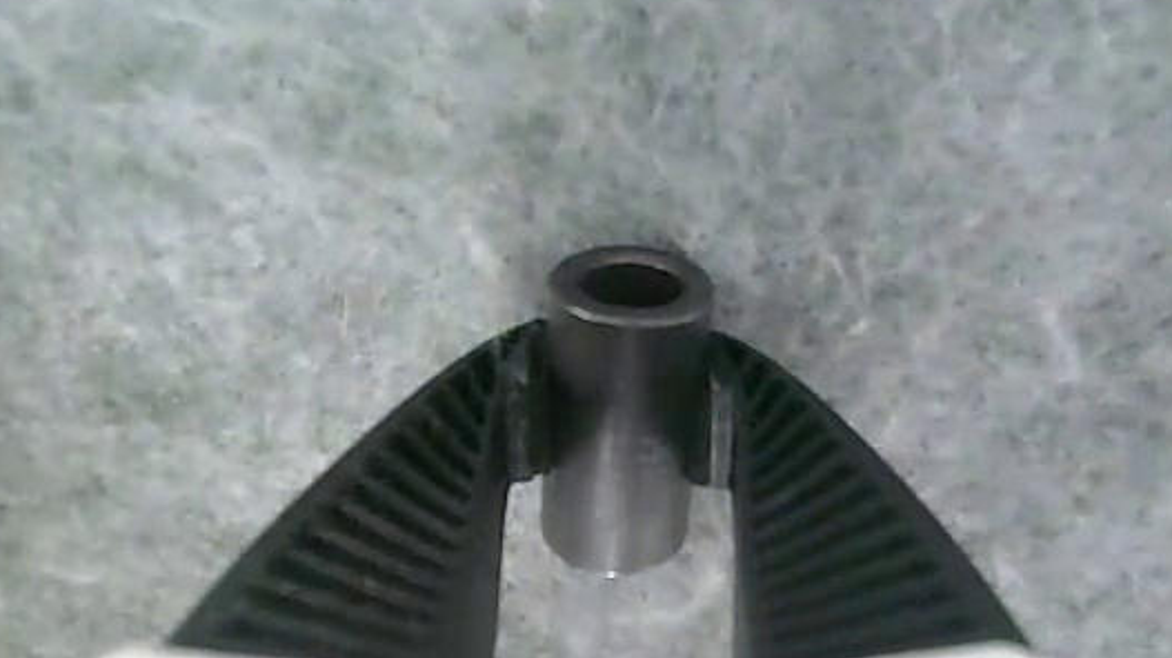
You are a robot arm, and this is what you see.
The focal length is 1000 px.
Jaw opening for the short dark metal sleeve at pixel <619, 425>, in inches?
About 0.7 in across.
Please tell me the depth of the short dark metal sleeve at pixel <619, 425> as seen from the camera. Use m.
Depth: 0.110 m.
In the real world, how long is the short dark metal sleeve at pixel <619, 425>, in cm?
3.8 cm, roughly.
